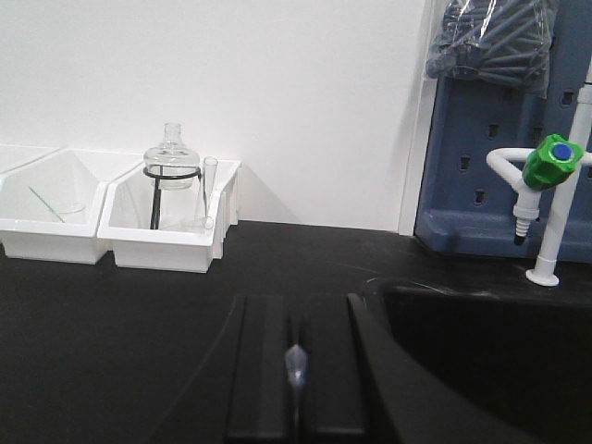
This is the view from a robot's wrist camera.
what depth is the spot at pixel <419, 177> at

roughly 31.5 inches

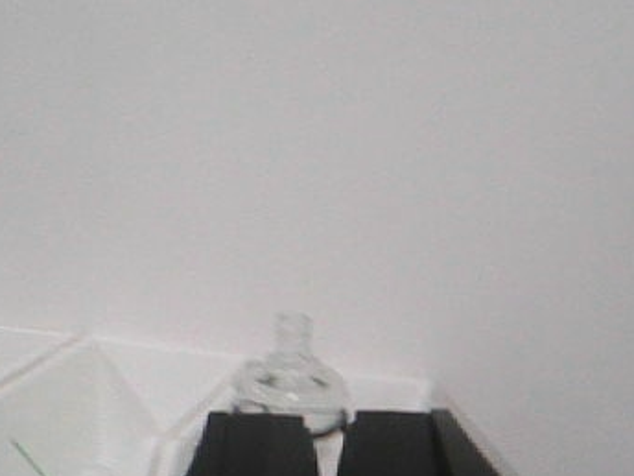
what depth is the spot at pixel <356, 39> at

roughly 28.3 inches

